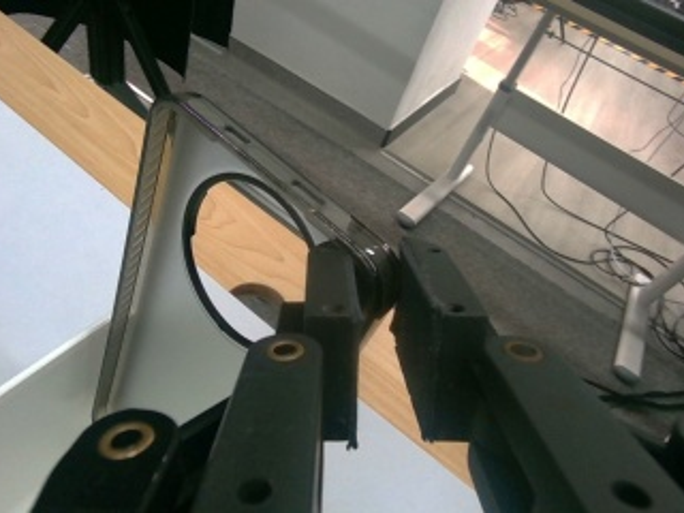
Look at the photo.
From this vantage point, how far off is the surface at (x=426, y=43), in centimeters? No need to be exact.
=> 147 centimeters
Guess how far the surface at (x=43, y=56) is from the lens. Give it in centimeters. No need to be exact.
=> 48 centimeters
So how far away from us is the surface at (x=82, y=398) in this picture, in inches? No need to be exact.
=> 8 inches
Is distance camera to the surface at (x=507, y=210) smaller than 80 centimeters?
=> no
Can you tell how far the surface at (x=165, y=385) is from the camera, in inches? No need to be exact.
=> 7 inches
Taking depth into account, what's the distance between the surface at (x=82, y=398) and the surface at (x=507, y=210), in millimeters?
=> 1682 millimeters
